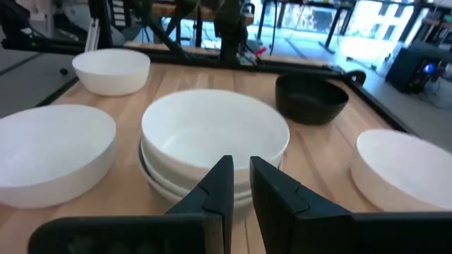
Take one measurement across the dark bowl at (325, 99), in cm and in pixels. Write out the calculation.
Physical span ≈ 13.5 cm
Edges: (275, 89), (340, 110)
Span in the image = √((340 - 275)² + (110 - 89)²) = 68 px
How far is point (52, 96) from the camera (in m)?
0.468
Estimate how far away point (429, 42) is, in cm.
310.6
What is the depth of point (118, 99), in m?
0.486
